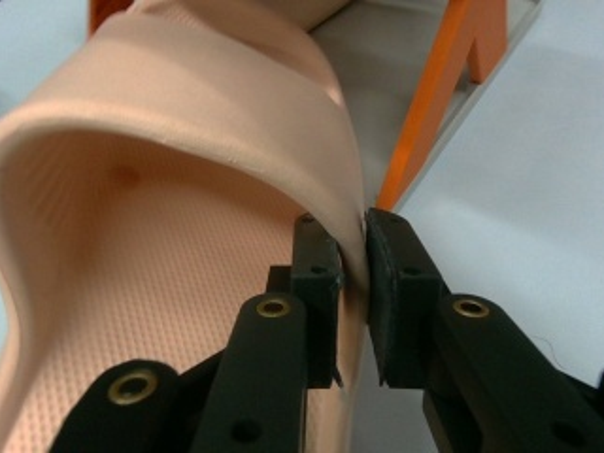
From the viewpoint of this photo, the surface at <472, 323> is 7 cm away.
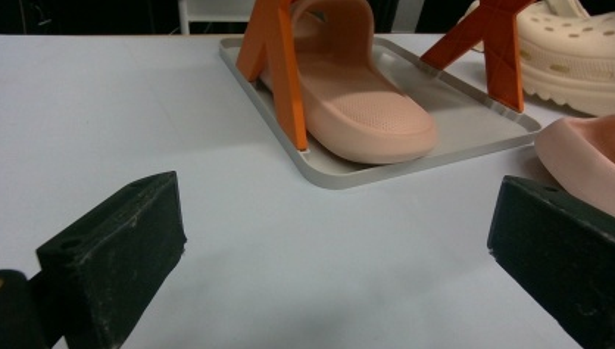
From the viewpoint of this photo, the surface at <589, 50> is 33 cm away.
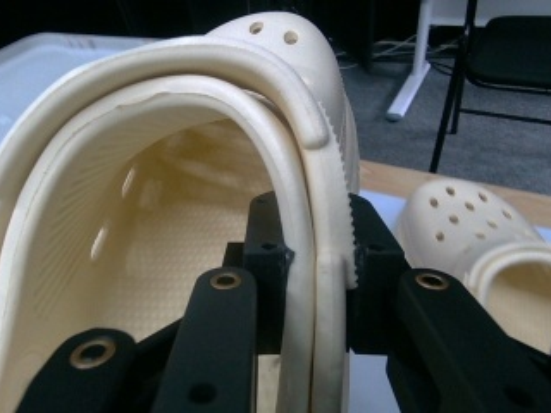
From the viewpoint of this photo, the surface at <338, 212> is 8 cm away.
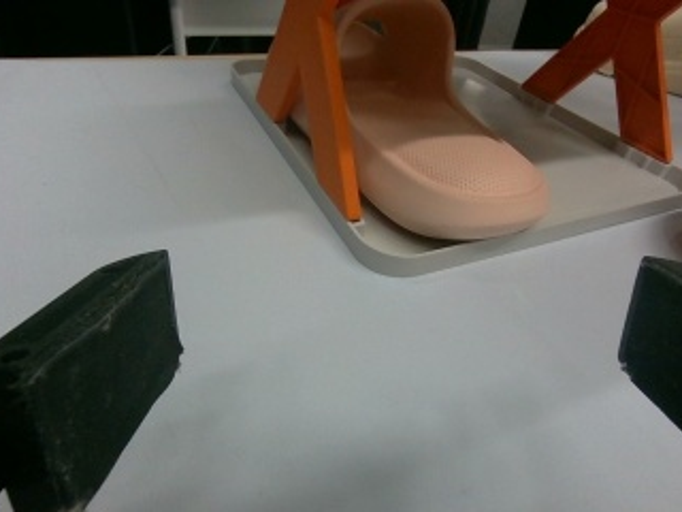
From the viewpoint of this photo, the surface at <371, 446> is 14 cm away.
